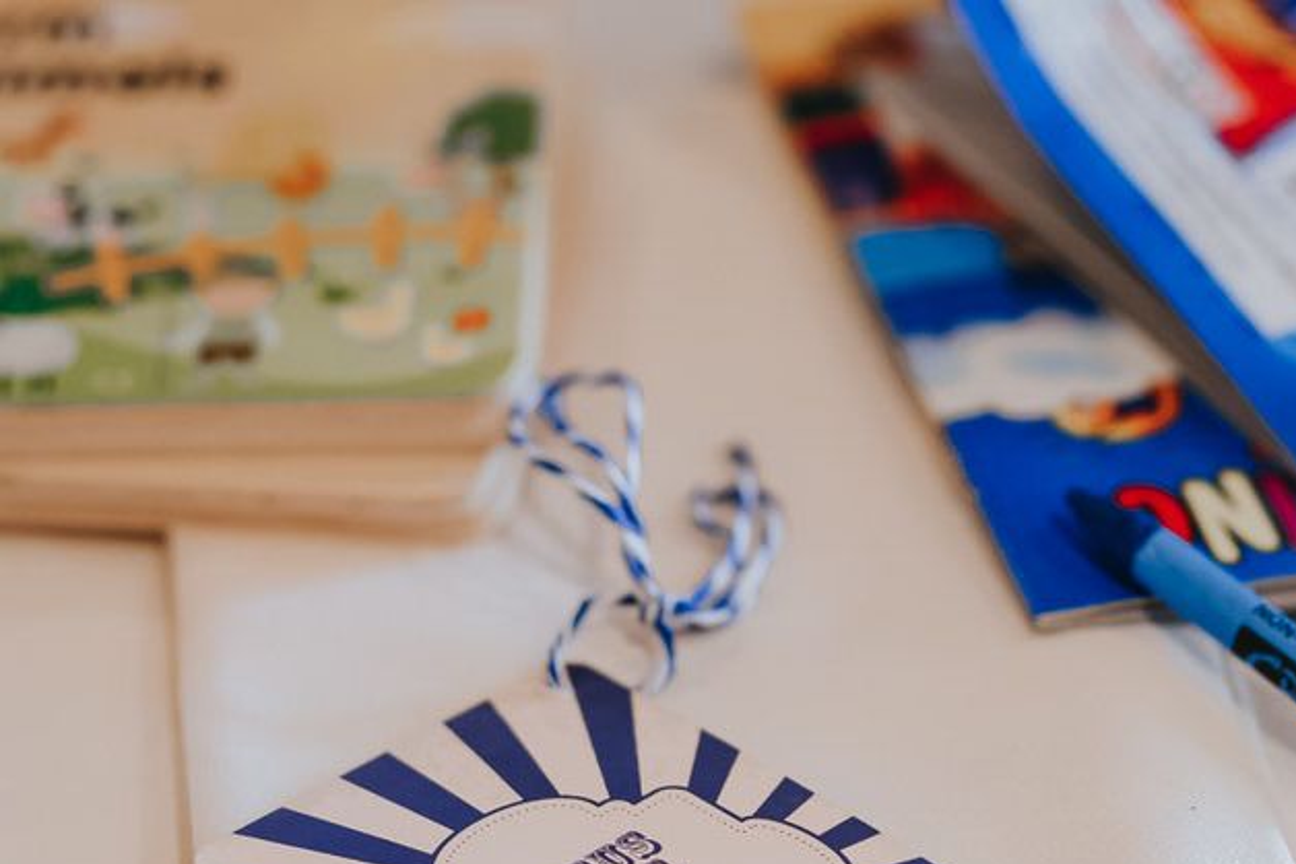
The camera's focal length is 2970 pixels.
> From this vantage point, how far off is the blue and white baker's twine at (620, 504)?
34.7 cm
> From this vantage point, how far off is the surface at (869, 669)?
32.8 cm
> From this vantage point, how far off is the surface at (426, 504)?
35.0 cm
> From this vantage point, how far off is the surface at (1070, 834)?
30.3 cm
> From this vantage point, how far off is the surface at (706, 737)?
31.5 cm
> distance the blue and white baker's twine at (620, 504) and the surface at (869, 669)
3.9 cm
